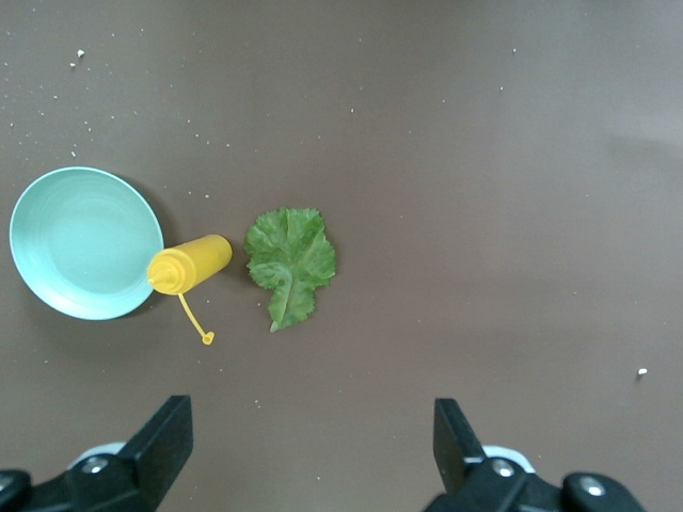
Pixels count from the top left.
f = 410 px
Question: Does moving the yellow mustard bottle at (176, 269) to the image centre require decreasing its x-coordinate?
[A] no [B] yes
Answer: [A] no

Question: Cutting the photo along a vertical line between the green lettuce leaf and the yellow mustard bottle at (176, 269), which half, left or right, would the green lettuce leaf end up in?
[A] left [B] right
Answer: [B] right

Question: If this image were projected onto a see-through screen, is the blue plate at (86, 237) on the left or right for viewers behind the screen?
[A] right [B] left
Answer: [A] right

